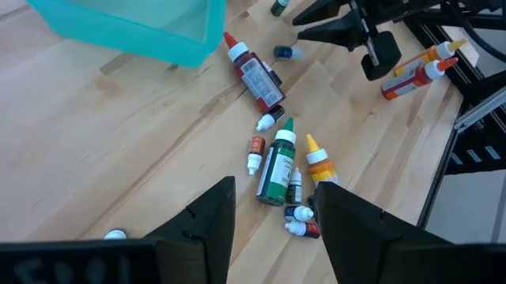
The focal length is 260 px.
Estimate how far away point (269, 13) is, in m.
0.407
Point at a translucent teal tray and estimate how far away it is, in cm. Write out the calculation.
Position in the image: (156, 39)
Edges: (58, 33), (222, 33)
Apparent size = 222 - 58 = 164 px
Actual size: about 17.5 cm
Depth = focal length * actual size / apparent size = 260 * 17.5 / 164 = 27.7 cm
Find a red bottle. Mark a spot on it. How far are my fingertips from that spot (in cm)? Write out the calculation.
Where the fingertips would meet: at (278, 189), depth: about 11.0 cm
Red bottle: at (251, 71), depth: about 33.2 cm
Ahead = object depth - fingertip depth = 33.2 - 11.0 = 22.2 cm
Right of the fingertips: about -1.4 cm
Down from the fingertips: about -11.4 cm
Distance = sqrt(ahead^2 + right^2 + down^2) = sqrt(22.2^2 + (-1.4)^2 + (-11.4)^2) = 25.0 cm
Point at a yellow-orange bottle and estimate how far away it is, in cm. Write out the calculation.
Position in the image: (322, 170)
Edges: (309, 166), (328, 157)
Apparent size = sqrt((328 - 309)^2 + (166 - 157)^2) = 21 px
Actual size: about 2.8 cm
Depth = focal length * actual size / apparent size = 260 * 2.8 / 21 = 34.7 cm
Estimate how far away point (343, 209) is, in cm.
8.1
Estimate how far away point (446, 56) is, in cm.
43.1
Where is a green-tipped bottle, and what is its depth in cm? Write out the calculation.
Position in the image: (271, 193)
Edges: (267, 158), (293, 164)
Apparent size = sqrt((293 - 267)^2 + (164 - 158)^2) = 27 px
Actual size: about 3.2 cm
Depth = focal length * actual size / apparent size = 260 * 3.2 / 27 = 30.8 cm
